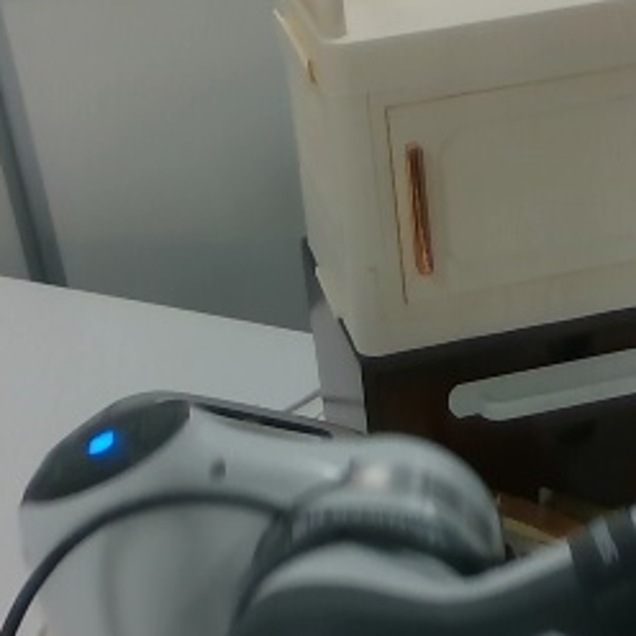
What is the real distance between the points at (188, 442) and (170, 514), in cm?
2.6
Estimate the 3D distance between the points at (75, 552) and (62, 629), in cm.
3.9
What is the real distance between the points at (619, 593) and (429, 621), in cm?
5.8
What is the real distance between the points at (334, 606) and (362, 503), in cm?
6.7
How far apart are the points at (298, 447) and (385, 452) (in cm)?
3.2
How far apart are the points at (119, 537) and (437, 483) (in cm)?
11.5
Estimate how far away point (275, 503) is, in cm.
57.0
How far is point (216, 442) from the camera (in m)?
0.56
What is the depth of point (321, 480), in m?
0.57
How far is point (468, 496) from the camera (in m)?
0.57
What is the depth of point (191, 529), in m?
0.56
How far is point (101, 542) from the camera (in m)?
0.55
